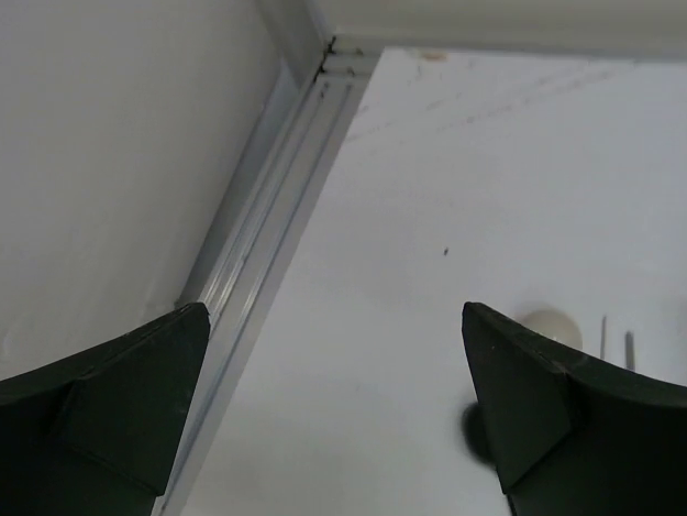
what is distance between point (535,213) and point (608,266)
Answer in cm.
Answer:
6.8 centimetres
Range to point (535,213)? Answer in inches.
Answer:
13.8 inches
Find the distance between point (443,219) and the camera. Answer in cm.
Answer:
37.4 centimetres
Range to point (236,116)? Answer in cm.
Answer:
48.7 centimetres
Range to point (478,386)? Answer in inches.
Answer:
5.1 inches
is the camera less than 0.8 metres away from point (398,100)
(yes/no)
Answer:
yes
